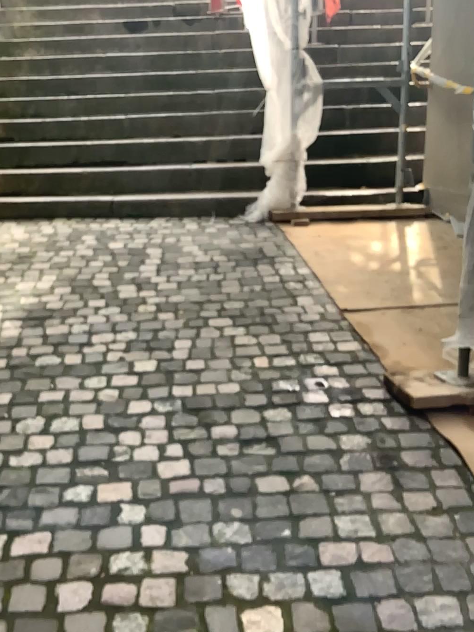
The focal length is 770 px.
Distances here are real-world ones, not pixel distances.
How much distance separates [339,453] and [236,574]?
2.07 feet

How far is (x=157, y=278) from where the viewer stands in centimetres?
383

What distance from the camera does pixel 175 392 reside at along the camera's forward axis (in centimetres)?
271

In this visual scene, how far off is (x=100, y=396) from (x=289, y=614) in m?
1.21

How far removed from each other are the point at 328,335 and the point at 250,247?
4.12 ft

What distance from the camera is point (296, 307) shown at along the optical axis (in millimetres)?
3457

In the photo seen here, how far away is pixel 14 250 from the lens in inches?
170

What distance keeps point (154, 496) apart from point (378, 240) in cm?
259

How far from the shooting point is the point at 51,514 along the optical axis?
2.07 meters

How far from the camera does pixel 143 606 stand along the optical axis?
1744 millimetres

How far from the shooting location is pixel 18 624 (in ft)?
5.55

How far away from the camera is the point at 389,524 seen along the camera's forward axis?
6.63 ft

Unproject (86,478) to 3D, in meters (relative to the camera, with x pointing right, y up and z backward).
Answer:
(-0.44, -0.48, -2.23)

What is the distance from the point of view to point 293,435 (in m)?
2.45

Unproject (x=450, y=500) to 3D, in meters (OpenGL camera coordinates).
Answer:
(0.58, -0.51, -2.12)

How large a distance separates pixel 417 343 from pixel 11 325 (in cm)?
171

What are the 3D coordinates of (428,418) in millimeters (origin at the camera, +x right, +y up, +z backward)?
(630, -337, -2549)
